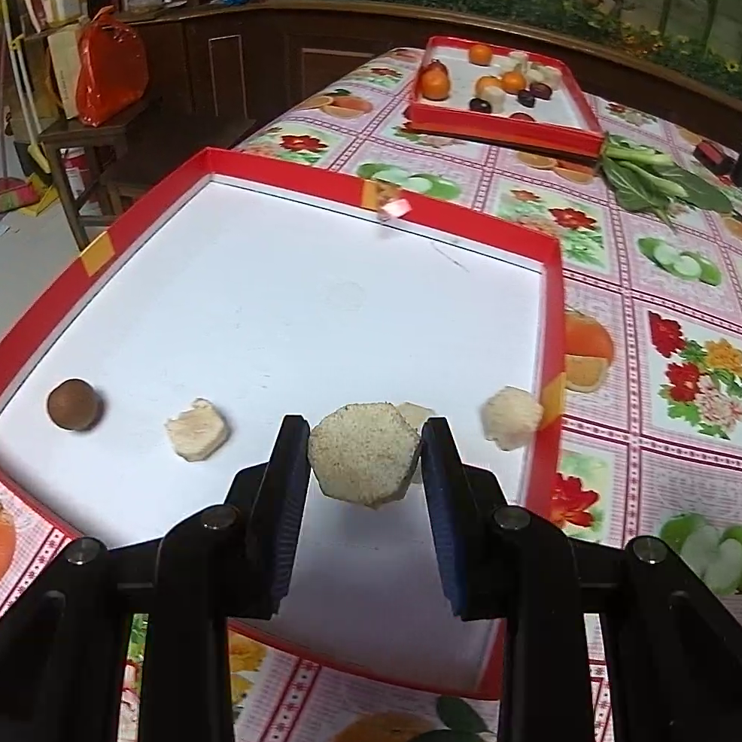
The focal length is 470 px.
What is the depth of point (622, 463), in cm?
20.1
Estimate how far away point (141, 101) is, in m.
1.232
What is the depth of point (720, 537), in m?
0.166
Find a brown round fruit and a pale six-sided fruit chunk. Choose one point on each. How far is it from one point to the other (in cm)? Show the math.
Brown round fruit: at (72, 405), depth ≈ 17.5 cm
Pale six-sided fruit chunk: at (362, 454), depth ≈ 11.3 cm
Gap in the image plane ≈ 13.0 cm
Depth gap = 17.5 − 11.3 = 6.2 cm
Distance = √(gap in the image plane² + depth gap²) = √(13.0² + 6.2²) = 14.4 cm
